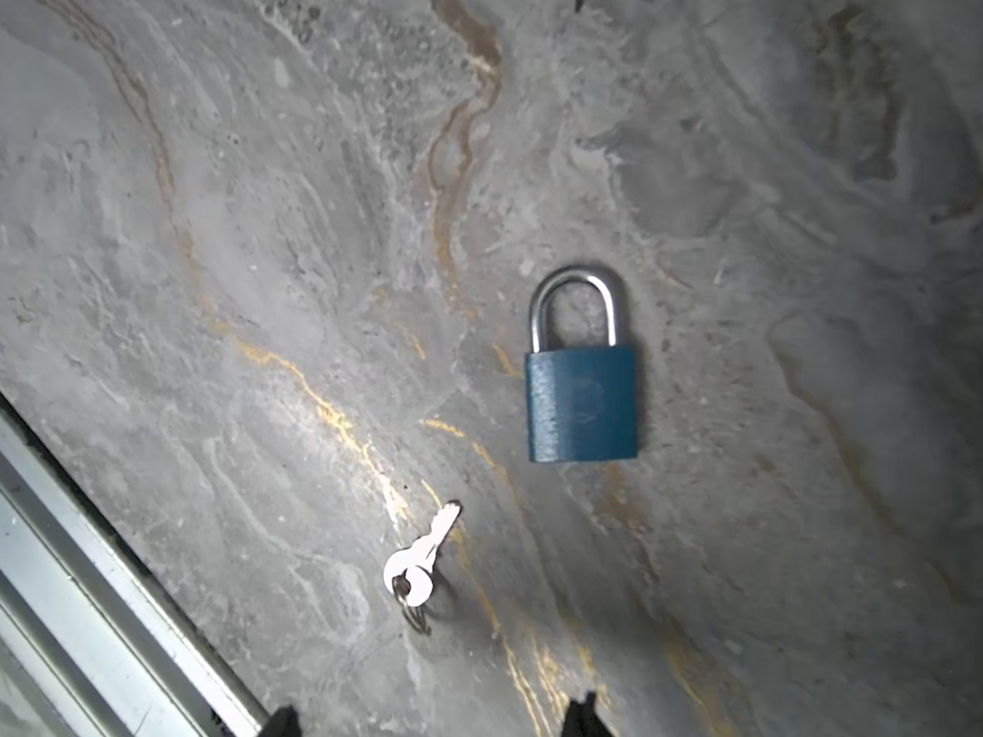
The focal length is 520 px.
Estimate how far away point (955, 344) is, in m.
0.108
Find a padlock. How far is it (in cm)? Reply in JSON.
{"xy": [578, 383], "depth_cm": 11.6}
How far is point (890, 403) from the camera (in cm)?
11.1
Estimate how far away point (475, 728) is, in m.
0.141
